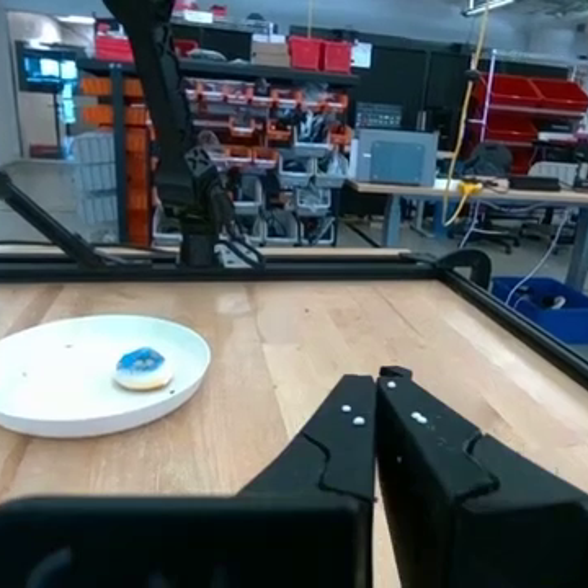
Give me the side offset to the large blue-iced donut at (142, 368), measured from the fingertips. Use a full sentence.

To line the gripper up with the large blue-iced donut at (142, 368), it needs to move 6.3in left.

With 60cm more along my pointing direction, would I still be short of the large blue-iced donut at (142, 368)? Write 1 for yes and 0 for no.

0

